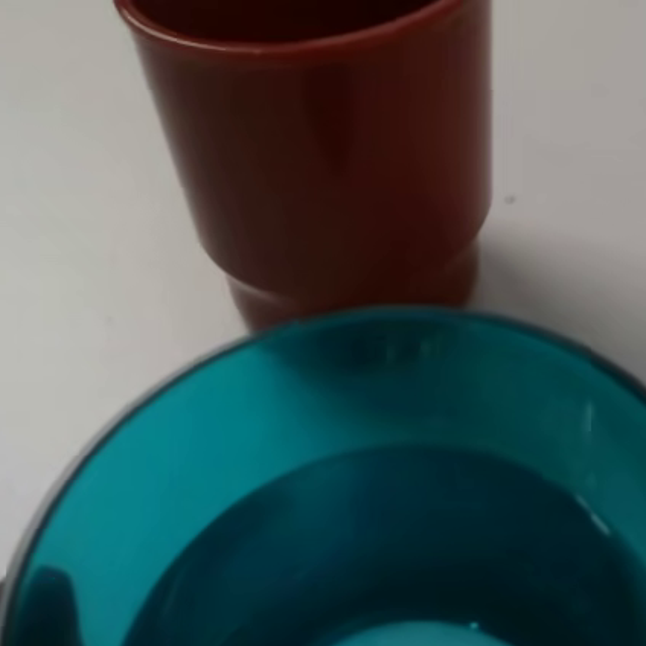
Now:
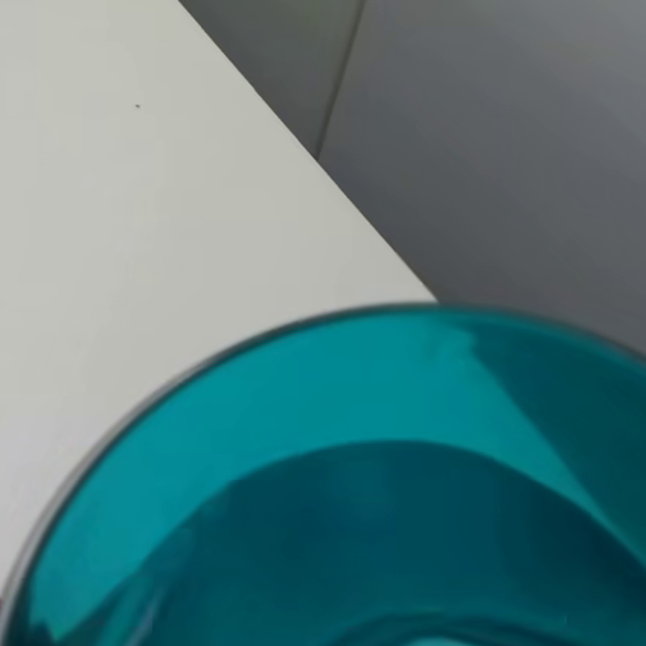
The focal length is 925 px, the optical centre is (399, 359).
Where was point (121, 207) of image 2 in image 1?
out of view
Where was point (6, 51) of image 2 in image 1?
out of view
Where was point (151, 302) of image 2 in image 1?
out of view
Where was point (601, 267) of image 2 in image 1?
out of view
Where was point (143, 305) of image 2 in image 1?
out of view
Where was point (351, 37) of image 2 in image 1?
out of view
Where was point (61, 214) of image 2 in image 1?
out of view
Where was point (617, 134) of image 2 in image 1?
out of view
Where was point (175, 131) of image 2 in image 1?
out of view
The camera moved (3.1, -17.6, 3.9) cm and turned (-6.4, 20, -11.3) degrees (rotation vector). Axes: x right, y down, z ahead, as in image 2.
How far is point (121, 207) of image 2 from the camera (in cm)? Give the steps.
Same point in image 1: out of view, so can't triangulate
Estimated depth ≈ 30.9 cm
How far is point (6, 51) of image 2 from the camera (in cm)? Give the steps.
Same point in image 1: out of view, so can't triangulate
Estimated depth ≈ 32.9 cm
